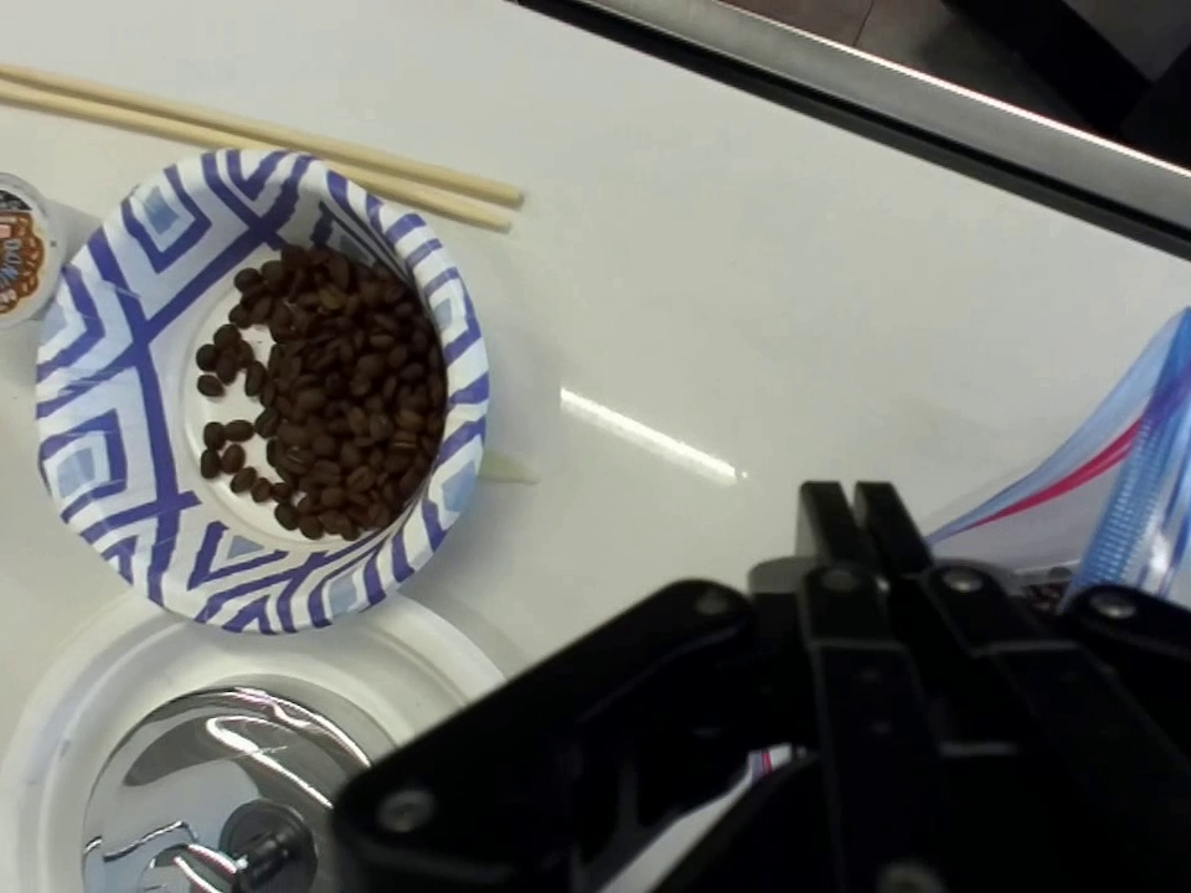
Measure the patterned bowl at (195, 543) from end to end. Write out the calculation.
Actual size ≈ 14.7 cm
Endpoints: (150, 598), (369, 194)
Size in pixels = sqrt((369 - 150)^2 + (598 - 194)^2) = 460 px
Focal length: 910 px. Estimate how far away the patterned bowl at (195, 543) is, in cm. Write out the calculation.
Distance from the camera = focal length * actual size / size in pixels = 910 * 14.7 / 460 = 29.1 cm
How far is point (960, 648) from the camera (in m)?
0.112
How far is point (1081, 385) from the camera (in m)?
0.276
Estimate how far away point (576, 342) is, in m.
0.305
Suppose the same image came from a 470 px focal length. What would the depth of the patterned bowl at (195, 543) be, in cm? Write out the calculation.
Distance from the camera = focal length * actual size / size in pixels = 470 * 14.7 / 460 = 15.0 cm
